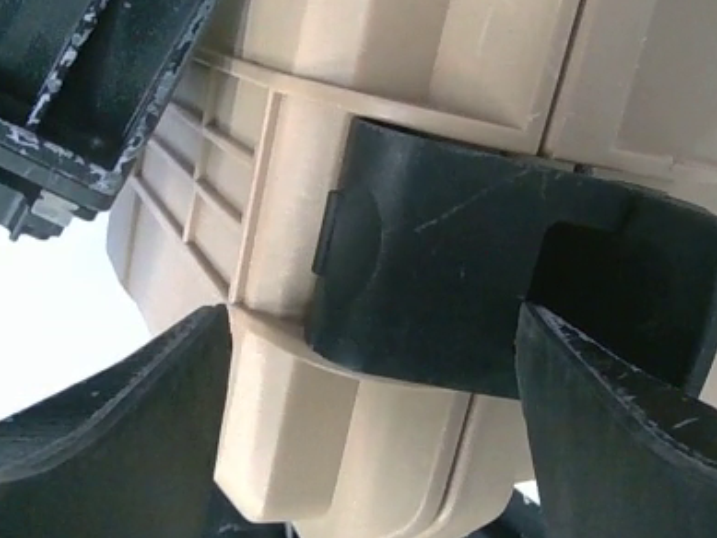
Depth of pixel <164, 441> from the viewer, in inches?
4.2 in
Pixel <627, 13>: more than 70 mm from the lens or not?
yes
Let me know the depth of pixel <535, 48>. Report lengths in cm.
14.1 cm
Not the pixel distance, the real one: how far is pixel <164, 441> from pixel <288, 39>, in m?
0.093 m
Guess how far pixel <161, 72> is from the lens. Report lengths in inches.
6.8 in
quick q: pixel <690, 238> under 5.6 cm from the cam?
no
